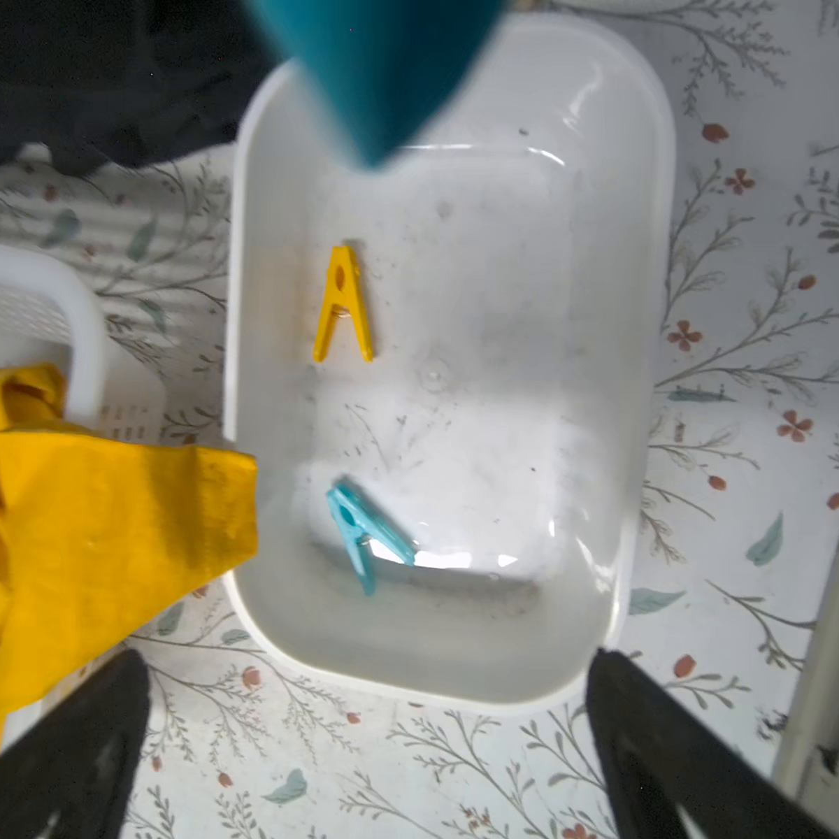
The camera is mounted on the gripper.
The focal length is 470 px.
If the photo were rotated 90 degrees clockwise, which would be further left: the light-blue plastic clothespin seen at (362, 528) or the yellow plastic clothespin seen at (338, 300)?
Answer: The light-blue plastic clothespin
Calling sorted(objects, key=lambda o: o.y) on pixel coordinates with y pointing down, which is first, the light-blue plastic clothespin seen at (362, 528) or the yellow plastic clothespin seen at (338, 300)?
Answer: The yellow plastic clothespin
